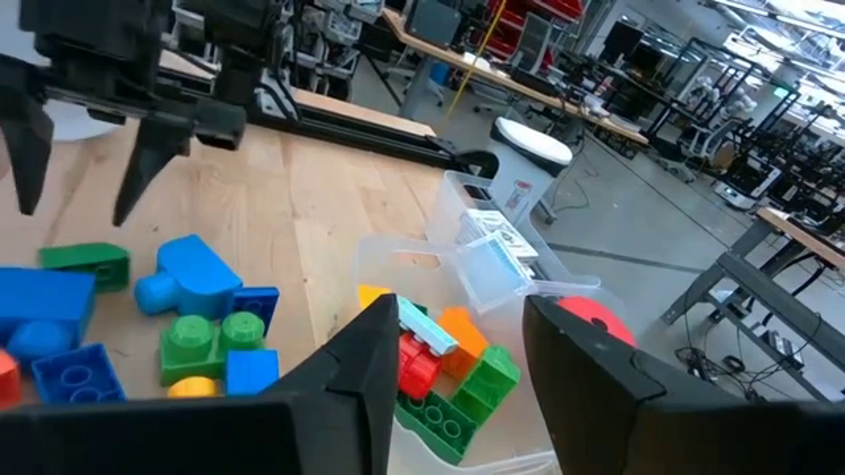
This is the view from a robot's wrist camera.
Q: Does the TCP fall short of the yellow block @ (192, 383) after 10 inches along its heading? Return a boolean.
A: false
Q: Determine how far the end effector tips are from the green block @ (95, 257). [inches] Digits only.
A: 11.6
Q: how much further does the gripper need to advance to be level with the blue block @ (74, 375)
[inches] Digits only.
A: 3.7
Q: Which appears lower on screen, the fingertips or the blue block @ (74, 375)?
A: the blue block @ (74, 375)
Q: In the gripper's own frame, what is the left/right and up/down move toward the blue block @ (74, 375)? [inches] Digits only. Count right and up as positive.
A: (-8.0, -3.8)
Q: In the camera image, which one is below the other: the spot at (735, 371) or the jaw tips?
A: the spot at (735, 371)
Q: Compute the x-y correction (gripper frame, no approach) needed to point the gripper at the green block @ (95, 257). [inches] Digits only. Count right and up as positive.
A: (-9.3, -2.2)
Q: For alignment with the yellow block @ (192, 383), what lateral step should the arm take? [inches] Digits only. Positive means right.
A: -5.8
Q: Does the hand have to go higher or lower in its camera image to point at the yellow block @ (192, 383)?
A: down
